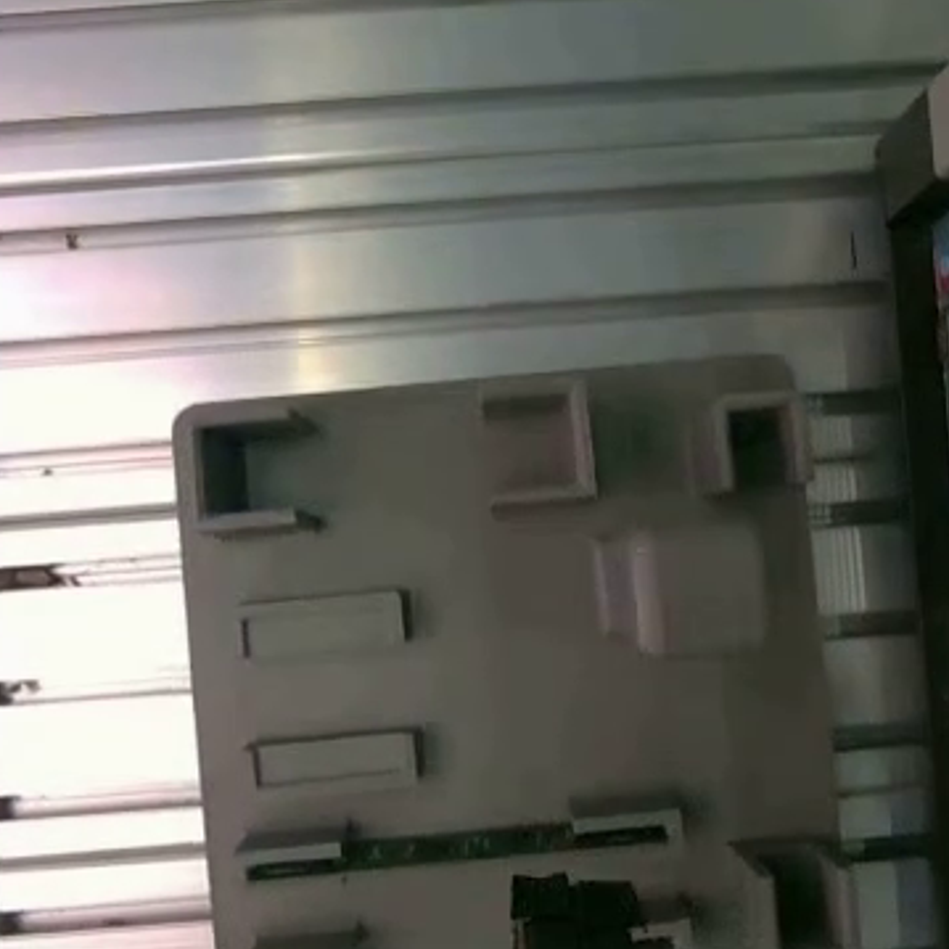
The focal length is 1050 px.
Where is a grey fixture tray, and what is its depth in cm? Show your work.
Location: (458, 564)
Opposite edges: (193, 707), (825, 650)
Span in pixels = √((825 − 193)² + (707 − 650)²) = 635 px
True span ≈ 21.7 cm
Distance = focal length × true span ÷ span in pixels = 1050 × 21.7 ÷ 635 = 35.9 cm
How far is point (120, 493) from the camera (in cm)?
36.6
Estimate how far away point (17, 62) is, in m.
0.370
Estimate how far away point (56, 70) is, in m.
0.371
